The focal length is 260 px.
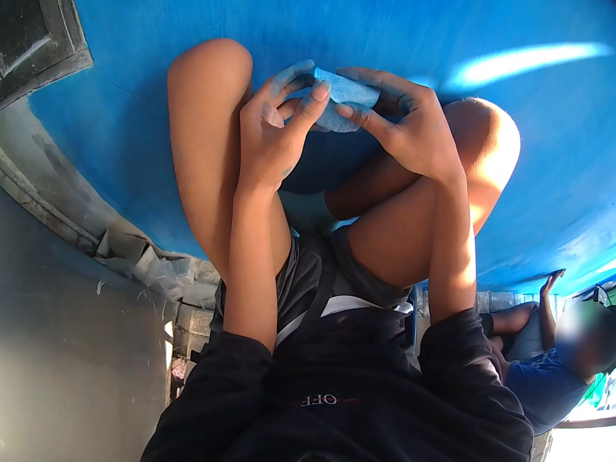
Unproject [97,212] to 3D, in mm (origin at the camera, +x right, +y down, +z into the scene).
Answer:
(-846, -84, 762)

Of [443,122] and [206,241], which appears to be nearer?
[443,122]

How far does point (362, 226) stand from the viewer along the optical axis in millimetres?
411

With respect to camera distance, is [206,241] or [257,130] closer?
[257,130]

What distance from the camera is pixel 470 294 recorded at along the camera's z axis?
0.29 m

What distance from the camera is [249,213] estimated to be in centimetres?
25.7

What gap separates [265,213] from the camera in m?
0.28

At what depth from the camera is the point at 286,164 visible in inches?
8.84

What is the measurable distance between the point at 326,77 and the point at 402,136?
3.48 inches

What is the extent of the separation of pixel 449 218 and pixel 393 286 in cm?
18.2

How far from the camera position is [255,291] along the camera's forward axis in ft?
0.99

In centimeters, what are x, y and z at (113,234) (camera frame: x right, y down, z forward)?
(-88.7, 0.8, 91.4)

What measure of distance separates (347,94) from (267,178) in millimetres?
110

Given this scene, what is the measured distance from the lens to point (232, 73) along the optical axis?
0.701 feet

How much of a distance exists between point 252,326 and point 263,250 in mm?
106

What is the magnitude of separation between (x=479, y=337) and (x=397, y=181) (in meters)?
0.26

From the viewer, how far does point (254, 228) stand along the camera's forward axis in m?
0.27

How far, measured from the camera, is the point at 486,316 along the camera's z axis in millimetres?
984

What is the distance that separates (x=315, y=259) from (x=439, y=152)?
0.26 metres

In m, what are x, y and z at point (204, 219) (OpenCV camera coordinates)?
(-0.124, -0.014, 0.288)
